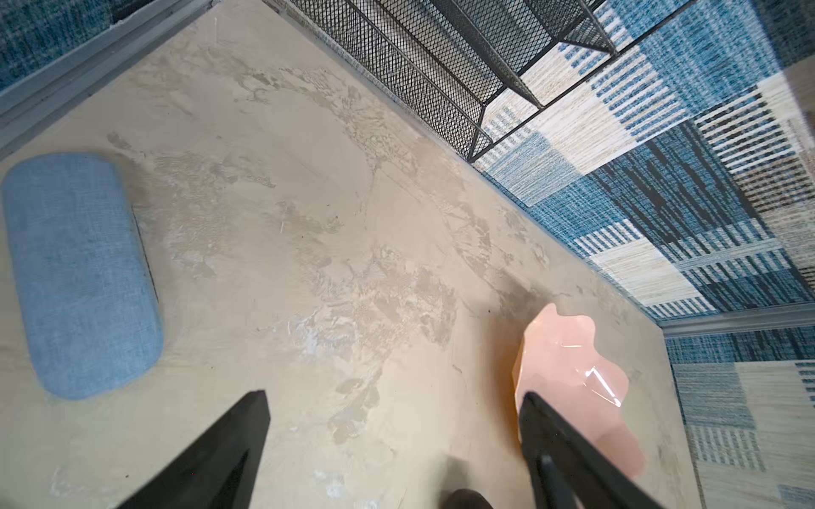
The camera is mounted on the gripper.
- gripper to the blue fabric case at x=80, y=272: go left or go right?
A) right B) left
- B
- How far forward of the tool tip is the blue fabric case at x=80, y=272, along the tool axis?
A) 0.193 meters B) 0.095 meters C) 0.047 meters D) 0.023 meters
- B
